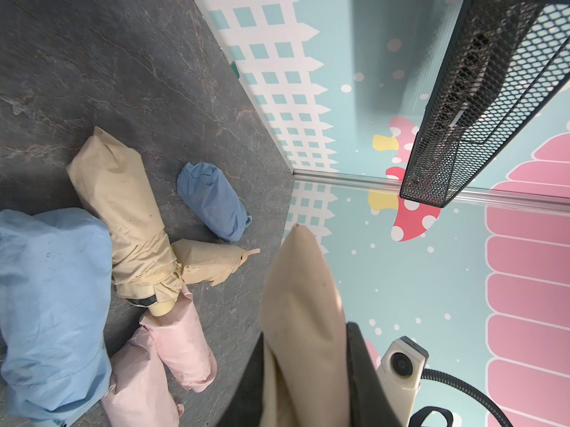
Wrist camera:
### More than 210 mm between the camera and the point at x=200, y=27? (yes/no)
Yes

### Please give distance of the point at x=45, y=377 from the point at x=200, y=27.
About 403 mm

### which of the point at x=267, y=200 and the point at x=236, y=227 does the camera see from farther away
The point at x=267, y=200

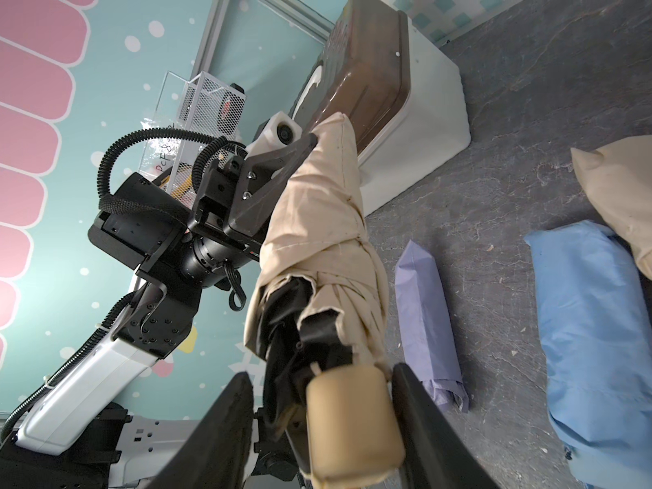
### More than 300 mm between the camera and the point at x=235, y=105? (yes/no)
Yes

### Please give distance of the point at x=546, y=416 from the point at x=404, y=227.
About 302 mm

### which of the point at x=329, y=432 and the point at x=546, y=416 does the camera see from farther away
The point at x=546, y=416

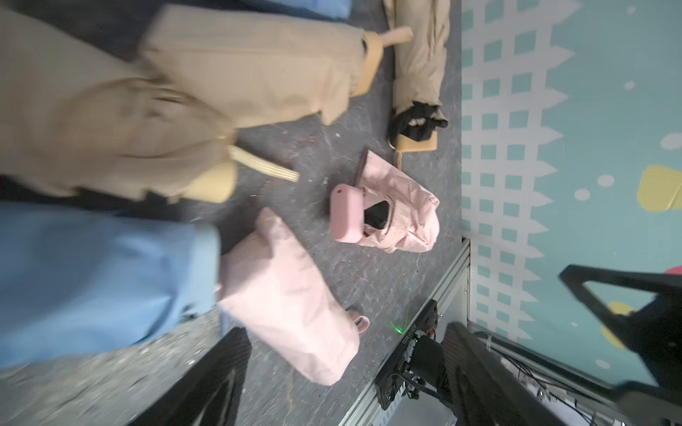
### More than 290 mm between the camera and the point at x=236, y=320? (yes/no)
No

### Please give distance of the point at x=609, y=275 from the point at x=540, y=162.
About 343 mm

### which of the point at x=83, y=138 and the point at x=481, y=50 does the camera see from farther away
The point at x=481, y=50

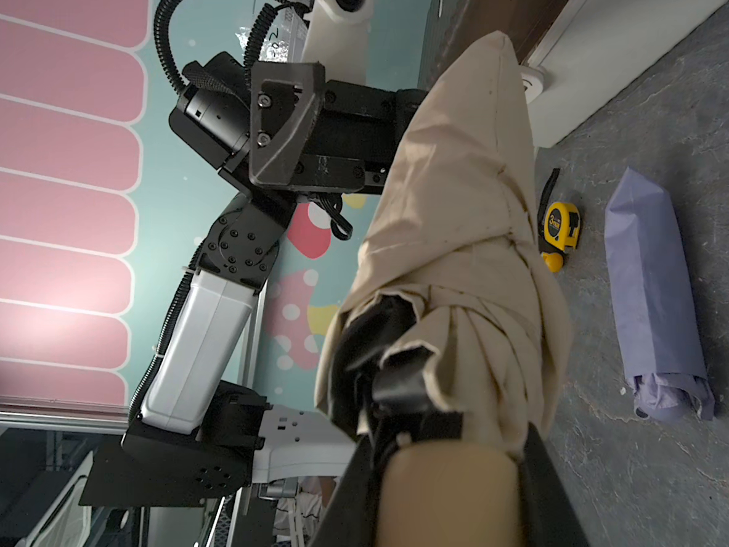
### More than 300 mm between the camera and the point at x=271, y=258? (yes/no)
Yes

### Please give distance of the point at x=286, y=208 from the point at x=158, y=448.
About 247 mm

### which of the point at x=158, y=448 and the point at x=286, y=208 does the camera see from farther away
The point at x=158, y=448

